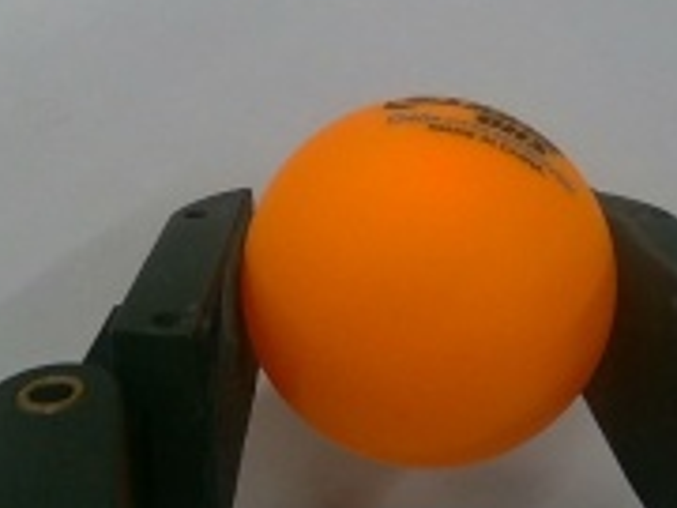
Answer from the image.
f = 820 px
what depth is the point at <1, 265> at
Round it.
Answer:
0.13 meters
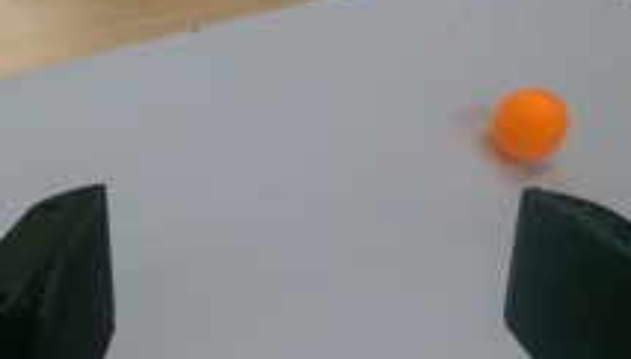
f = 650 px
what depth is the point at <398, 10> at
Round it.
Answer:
0.47 meters
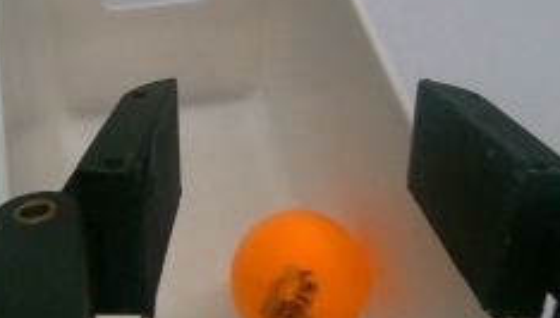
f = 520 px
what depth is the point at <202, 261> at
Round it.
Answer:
0.20 meters
